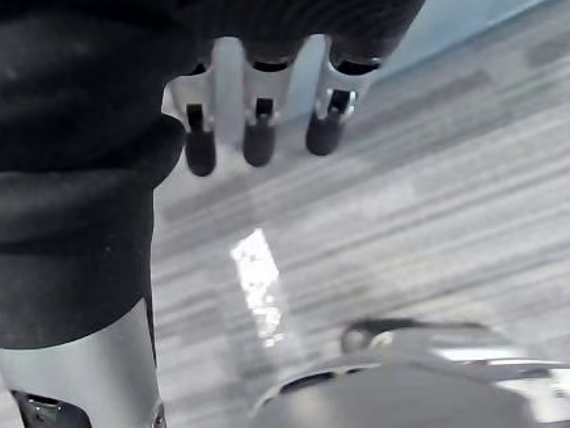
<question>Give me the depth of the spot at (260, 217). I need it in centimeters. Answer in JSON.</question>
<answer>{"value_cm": 63.6}</answer>
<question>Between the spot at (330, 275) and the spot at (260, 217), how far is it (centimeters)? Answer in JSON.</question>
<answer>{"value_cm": 14.2}</answer>
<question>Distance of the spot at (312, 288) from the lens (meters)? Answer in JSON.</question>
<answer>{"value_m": 0.605}</answer>
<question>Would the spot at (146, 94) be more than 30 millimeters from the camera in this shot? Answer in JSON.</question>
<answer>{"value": true}</answer>
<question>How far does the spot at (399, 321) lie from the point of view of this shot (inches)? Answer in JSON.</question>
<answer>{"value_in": 22.5}</answer>
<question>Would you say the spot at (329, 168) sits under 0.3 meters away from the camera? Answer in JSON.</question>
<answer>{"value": false}</answer>
